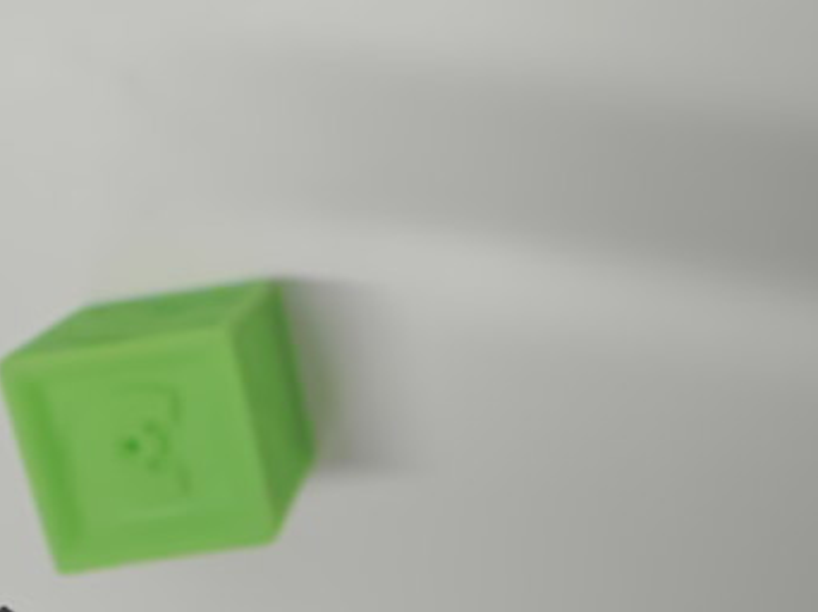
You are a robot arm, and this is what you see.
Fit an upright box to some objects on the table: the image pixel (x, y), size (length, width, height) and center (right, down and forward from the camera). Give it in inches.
- green cube: [159, 426]; [2.3, 2.2, 2.1]; [-2.3, 1.1, 12.6] in

